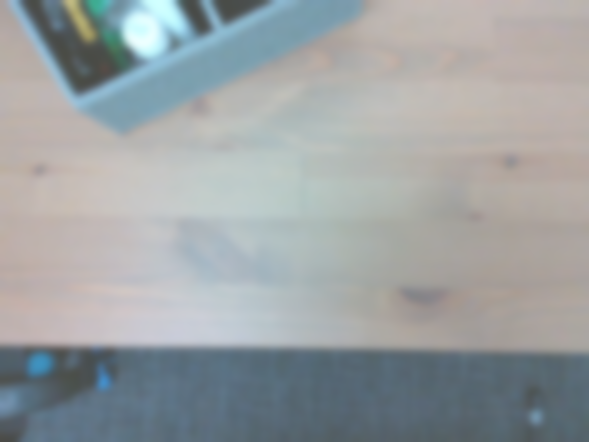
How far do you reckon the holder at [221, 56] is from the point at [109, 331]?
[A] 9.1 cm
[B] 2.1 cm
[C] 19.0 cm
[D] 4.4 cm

[C] 19.0 cm

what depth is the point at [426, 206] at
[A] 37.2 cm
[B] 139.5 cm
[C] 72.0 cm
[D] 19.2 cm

[A] 37.2 cm

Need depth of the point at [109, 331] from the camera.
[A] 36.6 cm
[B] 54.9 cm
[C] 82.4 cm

[A] 36.6 cm

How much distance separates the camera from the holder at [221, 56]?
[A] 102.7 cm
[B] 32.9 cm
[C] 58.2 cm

[B] 32.9 cm

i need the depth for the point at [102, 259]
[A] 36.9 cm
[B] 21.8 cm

[A] 36.9 cm

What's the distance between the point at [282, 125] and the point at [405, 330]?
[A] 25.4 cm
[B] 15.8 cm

[B] 15.8 cm

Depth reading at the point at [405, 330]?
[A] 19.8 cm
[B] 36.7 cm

[B] 36.7 cm

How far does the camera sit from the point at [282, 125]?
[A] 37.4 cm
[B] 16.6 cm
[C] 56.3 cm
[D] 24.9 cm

[A] 37.4 cm

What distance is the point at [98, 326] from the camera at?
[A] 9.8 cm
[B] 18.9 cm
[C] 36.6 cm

[C] 36.6 cm

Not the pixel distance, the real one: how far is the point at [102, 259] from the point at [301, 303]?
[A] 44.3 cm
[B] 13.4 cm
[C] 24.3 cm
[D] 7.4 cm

[B] 13.4 cm

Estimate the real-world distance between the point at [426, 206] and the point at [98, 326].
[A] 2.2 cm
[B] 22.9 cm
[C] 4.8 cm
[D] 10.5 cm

[B] 22.9 cm

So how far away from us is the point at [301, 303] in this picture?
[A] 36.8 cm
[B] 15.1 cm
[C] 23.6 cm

[A] 36.8 cm

